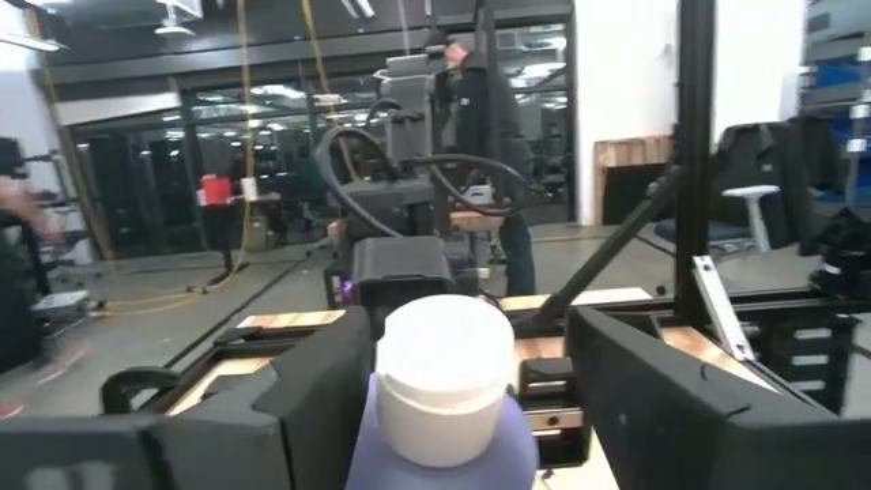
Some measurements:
lateral offset of the white cap located at column 442, row 357 from the gripper fingers (mm)? Use a full sentence.

Lining my fingers up with the white cap located at column 442, row 357 takes a sideways move of 9 millimetres to the left.

